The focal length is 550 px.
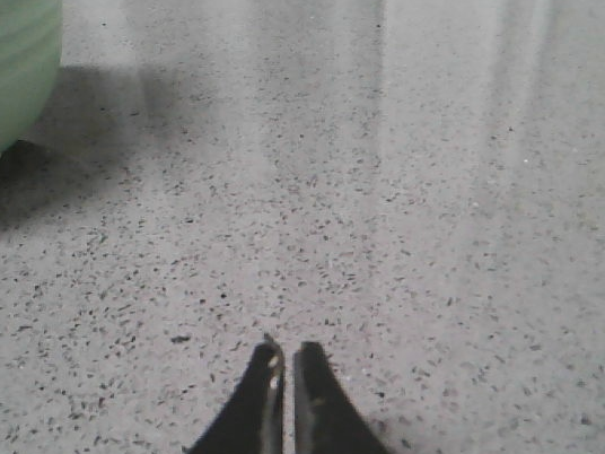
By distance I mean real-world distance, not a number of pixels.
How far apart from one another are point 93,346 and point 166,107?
0.183 metres

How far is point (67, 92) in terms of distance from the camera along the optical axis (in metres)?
0.348

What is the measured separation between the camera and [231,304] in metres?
0.189

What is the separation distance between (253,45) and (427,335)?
0.951ft

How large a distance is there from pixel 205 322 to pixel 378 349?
0.057m

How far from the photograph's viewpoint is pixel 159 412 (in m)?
0.155

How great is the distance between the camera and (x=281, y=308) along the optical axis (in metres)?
0.186

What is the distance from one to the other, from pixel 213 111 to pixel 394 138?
0.347 ft

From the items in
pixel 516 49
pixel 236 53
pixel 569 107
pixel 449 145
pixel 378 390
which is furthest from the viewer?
pixel 236 53

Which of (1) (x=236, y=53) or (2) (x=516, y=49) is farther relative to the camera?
(1) (x=236, y=53)

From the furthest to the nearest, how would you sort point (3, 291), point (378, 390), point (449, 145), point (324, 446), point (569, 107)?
point (569, 107), point (449, 145), point (3, 291), point (378, 390), point (324, 446)

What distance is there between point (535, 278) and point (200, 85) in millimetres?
237

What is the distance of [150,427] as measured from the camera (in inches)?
5.95

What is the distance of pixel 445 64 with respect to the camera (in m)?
0.351

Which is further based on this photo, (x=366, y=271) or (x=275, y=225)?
(x=275, y=225)

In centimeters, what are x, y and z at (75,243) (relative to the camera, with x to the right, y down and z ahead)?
(-9.1, 0.7, 22.0)

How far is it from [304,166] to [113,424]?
14.6 centimetres

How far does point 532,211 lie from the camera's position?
22.3 cm

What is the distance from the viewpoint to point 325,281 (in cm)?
19.6

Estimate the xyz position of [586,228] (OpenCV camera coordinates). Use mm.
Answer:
(107, 1, 213)

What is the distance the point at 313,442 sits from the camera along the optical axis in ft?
0.256

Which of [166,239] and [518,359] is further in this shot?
[166,239]

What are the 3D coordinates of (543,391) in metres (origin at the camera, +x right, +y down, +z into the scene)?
(0.067, 0.045, 0.156)
